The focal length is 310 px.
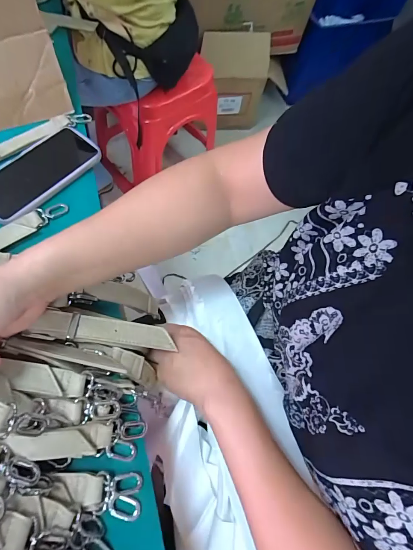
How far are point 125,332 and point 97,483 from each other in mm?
133

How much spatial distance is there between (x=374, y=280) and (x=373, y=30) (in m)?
1.683

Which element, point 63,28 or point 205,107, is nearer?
point 63,28

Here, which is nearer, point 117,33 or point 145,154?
point 117,33

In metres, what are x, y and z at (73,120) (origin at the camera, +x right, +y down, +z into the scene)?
(-0.210, -0.243, 0.448)

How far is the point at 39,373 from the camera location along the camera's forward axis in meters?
0.267

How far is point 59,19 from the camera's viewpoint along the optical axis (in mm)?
554

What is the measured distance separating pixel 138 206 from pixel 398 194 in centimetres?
19.9

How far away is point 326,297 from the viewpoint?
0.239 meters

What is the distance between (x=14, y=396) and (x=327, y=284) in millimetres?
268

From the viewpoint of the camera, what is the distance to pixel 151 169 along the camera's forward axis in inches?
39.90

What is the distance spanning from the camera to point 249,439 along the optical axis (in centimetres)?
31.7

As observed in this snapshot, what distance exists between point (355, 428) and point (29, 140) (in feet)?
1.646

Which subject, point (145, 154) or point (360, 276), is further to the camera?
point (145, 154)

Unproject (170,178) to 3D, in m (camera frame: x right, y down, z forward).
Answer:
(-0.037, -0.094, 0.290)

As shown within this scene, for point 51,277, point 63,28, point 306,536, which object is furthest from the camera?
point 63,28

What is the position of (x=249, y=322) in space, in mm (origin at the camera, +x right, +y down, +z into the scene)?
(53, 62, 426)

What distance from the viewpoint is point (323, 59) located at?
1.400 m

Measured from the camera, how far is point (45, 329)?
11.27 inches

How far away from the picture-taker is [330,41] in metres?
1.355

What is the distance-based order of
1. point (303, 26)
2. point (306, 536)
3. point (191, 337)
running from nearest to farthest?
point (306, 536) → point (191, 337) → point (303, 26)

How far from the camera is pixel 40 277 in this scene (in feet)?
0.767

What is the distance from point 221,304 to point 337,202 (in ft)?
0.843
